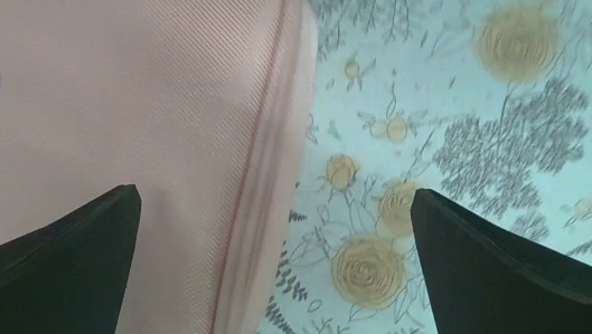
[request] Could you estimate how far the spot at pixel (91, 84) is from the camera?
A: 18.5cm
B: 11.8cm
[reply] A
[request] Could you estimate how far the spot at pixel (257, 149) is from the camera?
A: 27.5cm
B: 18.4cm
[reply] B
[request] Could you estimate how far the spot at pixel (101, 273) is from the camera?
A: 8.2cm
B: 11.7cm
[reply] B
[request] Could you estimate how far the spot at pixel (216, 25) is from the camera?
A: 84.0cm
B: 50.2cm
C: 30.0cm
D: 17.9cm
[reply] D
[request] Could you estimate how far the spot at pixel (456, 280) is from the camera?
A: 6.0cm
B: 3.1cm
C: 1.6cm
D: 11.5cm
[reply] D
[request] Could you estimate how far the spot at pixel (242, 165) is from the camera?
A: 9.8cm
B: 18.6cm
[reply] B
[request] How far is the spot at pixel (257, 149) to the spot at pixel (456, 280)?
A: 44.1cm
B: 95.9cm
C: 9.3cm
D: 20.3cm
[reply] C
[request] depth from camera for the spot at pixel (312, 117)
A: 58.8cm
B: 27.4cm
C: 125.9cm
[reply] B
